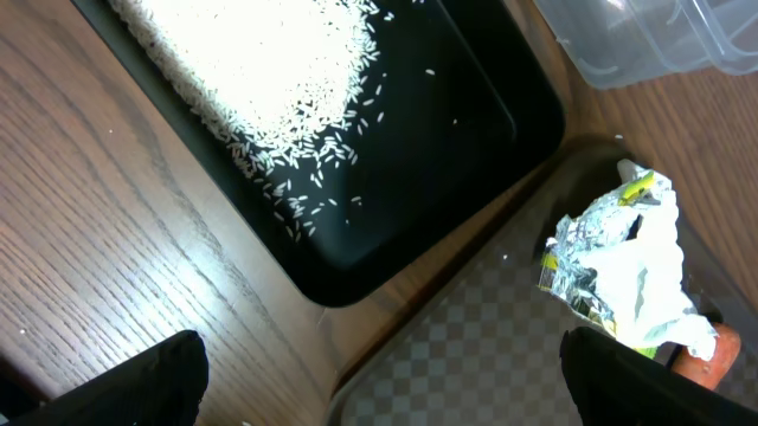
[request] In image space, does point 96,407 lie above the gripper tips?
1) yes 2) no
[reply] 2) no
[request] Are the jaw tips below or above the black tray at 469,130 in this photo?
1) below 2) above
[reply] 1) below
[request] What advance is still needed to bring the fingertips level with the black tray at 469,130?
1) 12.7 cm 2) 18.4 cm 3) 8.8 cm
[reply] 2) 18.4 cm
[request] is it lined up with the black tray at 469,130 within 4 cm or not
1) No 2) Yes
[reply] 1) No
